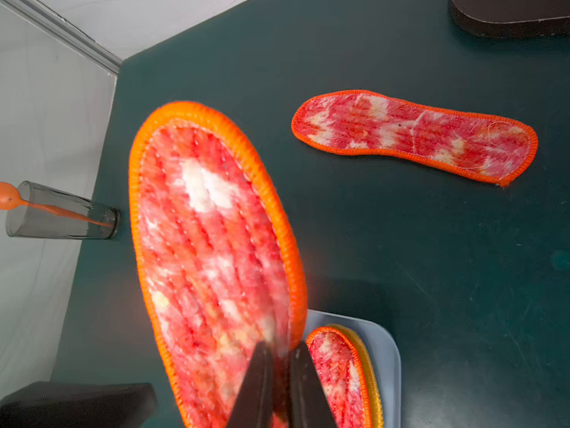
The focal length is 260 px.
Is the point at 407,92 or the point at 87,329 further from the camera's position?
the point at 87,329

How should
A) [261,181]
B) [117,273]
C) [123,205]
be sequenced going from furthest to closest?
[123,205] → [117,273] → [261,181]

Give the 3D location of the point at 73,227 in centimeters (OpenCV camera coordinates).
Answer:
(-36.5, 2.1, 42.9)

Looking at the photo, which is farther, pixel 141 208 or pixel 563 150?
pixel 563 150

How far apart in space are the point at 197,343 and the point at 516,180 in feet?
0.92

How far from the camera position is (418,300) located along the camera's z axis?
0.24 m

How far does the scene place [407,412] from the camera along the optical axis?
0.23m

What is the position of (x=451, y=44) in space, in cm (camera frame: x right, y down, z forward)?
(17.7, -16.8, 28.1)

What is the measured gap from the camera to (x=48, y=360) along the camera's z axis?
1.818ft

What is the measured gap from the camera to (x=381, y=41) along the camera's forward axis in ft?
1.04

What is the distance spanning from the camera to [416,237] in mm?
256

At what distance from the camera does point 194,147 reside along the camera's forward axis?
0.341 feet

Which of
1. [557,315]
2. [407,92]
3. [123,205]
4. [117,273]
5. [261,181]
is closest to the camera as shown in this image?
[261,181]

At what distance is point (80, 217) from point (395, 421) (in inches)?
20.54

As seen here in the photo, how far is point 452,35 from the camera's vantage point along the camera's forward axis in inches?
11.14

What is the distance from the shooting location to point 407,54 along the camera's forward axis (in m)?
0.30

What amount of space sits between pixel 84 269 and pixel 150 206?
0.53 meters

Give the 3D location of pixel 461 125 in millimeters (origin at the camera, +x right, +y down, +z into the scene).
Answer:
(167, -79, 253)

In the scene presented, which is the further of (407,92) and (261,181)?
(407,92)

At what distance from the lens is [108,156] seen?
0.56m

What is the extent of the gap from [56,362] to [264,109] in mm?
607

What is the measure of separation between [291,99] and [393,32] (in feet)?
0.46

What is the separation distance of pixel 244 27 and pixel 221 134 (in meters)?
0.45
